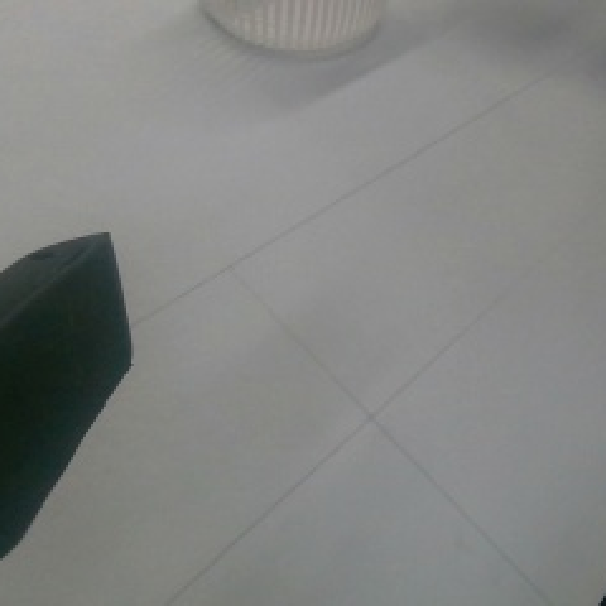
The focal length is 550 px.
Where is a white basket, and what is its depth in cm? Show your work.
Position in the image: (296, 26)
Edge pixels: (223, 26), (374, 26)
Apparent size = 374 − 223 = 151 px
Physical size ≈ 9.4 cm
Depth = focal length × physical size ÷ apparent size = 550 × 9.4 ÷ 151 = 34.2 cm
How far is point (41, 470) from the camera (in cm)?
6.7
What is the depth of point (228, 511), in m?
0.194
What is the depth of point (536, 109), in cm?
35.8
